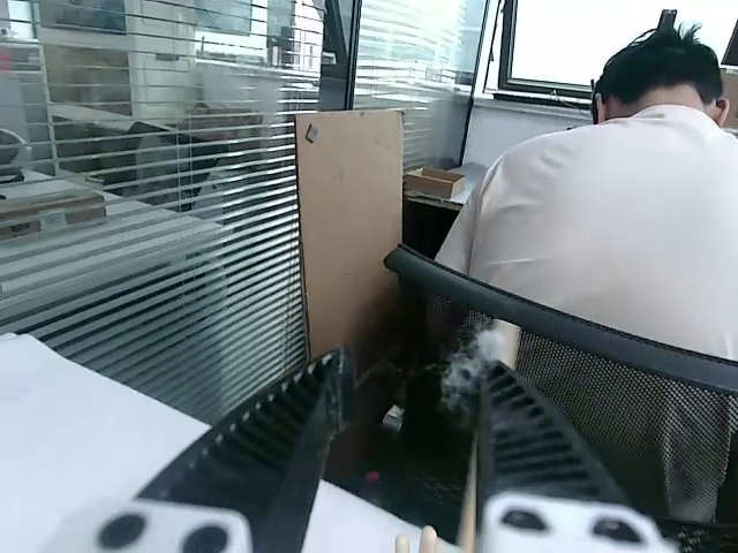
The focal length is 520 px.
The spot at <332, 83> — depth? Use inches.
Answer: ~49.0 in
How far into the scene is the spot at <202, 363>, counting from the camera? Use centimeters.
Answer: ~108.8 cm
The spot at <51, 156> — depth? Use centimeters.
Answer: ~75.4 cm
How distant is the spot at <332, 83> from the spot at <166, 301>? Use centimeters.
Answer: ~64.1 cm
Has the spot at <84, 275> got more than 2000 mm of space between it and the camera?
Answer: no
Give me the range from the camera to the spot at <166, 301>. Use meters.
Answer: ~0.981 m
